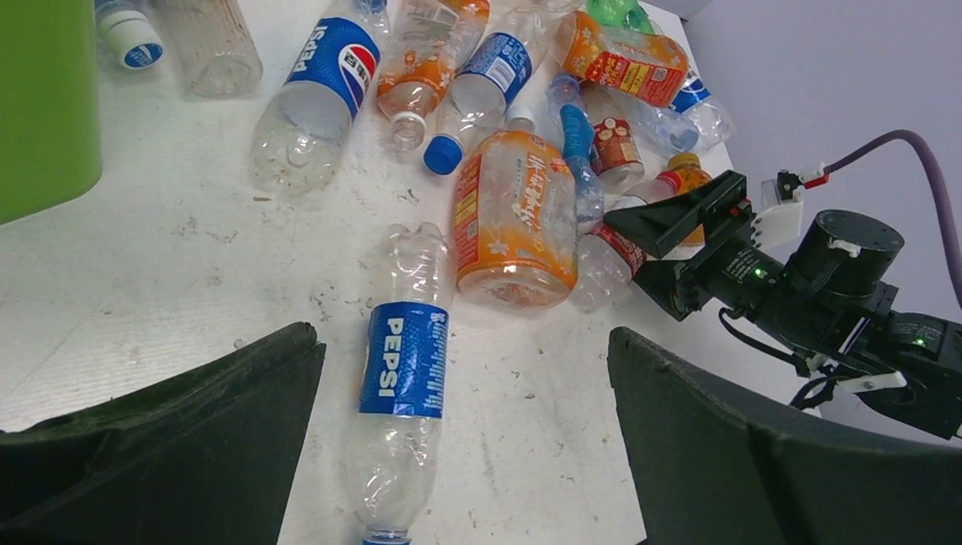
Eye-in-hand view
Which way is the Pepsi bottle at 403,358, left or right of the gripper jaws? left
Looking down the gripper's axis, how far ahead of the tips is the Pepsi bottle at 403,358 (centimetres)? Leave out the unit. 8
